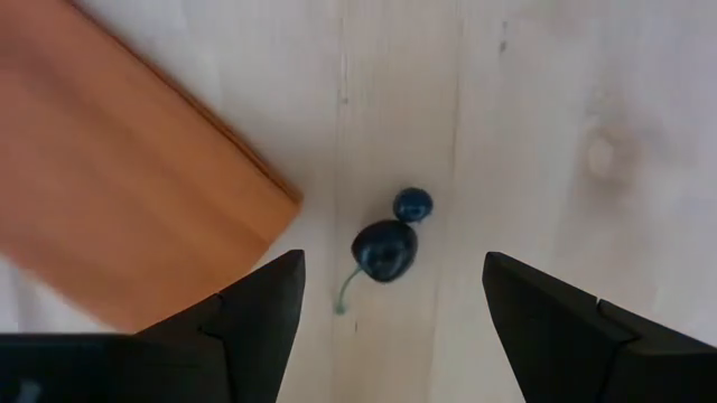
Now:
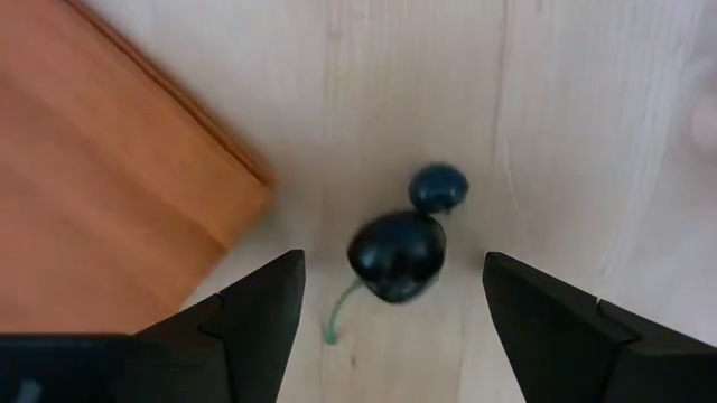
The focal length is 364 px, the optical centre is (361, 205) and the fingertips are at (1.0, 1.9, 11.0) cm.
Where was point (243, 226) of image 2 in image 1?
[280, 230]
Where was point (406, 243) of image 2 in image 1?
[391, 242]
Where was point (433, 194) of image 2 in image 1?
[409, 209]
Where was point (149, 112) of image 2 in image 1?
[219, 154]
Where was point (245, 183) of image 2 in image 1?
[283, 202]
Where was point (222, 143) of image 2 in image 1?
[266, 175]
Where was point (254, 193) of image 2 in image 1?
[289, 209]
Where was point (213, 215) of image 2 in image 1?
[260, 223]
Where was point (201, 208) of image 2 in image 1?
[252, 217]
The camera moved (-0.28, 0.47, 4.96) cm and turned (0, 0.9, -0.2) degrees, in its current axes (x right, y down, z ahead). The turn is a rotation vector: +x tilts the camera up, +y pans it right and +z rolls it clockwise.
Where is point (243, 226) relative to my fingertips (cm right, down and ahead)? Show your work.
In image 1: (280, 230)
Lens distortion: small
With the camera's turn undone = (280, 230) rotated by (0, -0.9, 0.2) degrees = (274, 230)
Disparity in x = 274 - 243 = 31 px
Pixels from centre = 274 - 361 = -87 px
Depth = (focal length × move right - pixels from centre × move ahead) / disparity = (364 × (-0.28) - (-87) × 4.96) / 31 = (-101.92 - (-431.52)) / 31 = 329.6 / 31 = 10.6 cm
Right of the camera = (x - centre x) × depth / focal length = (243 - 361) × 10.6 / 364 = -3.4 cm
Down from the camera = (y - centre y) × depth / focal length = (226 - 205) × 10.6 / 364 = 0.6 cm
From the fingertips = (right, down, depth) - fingertips = (-3.4, 0.6, 10.6) - (1.0, 1.9, 11.0) = (-4.4, -1.3, -0.4) cm
Between the fingers? maybe
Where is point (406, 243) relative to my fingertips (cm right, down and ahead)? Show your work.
In image 1: (391, 242)
Lens distortion: small
With the camera's turn undone = (391, 242) rotated by (0, -0.9, 0.2) degrees = (385, 242)
Disparity in x = 385 - 406 = -21 px
Pixels from centre = 385 - 361 = 24 px
Depth = (focal length × move right - pixels from centre × move ahead) / disparity = (364 × (-0.28) - 24 × 4.96) / (-21) = (-101.92 - 119.04) / (-21) = -220.96 / (-21) = 10.5 cm
Right of the camera = (x - centre x) × depth / focal length = (406 - 361) × 10.5 / 364 = 1.3 cm
Down from the camera = (y - centre y) × depth / focal length = (243 - 205) × 10.5 / 364 = 1.1 cm
From the fingertips = (right, down, depth) - fingertips = (1.3, 1.1, 10.5) - (1.0, 1.9, 11.0) = (0.3, -0.8, -0.5) cm
Between the fingers? yes
